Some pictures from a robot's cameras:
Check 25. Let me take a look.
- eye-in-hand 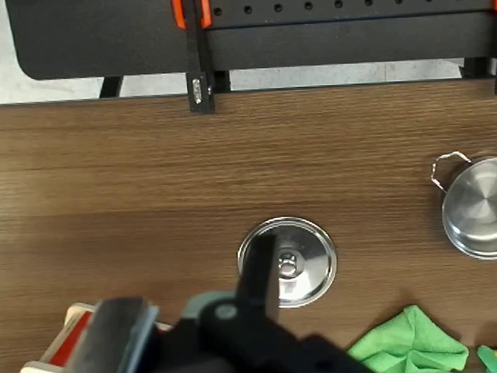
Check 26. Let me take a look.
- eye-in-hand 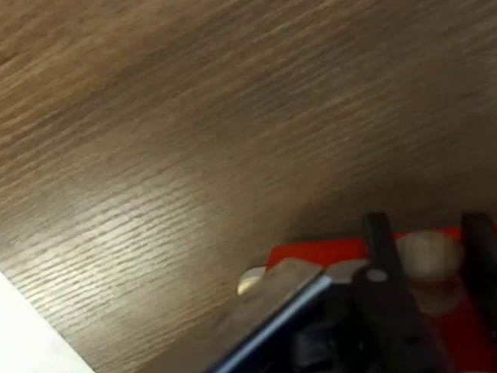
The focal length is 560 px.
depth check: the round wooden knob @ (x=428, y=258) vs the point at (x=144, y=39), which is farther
the point at (x=144, y=39)
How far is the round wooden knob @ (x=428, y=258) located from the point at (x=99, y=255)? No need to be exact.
146 millimeters
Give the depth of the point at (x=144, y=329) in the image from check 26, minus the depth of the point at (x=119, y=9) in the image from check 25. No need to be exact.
-225 millimeters
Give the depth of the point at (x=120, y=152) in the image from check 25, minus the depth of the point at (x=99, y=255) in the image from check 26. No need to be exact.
285 millimeters
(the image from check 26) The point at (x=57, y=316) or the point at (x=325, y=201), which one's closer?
the point at (x=325, y=201)
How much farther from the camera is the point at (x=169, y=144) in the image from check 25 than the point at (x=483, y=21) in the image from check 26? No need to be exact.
354 millimeters
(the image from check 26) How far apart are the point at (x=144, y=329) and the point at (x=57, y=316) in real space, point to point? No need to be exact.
40 millimeters
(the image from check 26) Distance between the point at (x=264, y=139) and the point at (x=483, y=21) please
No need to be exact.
87 millimeters
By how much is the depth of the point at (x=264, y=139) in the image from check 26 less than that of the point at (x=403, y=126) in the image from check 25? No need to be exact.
279 millimeters
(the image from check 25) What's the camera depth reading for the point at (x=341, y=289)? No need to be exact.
546 millimeters
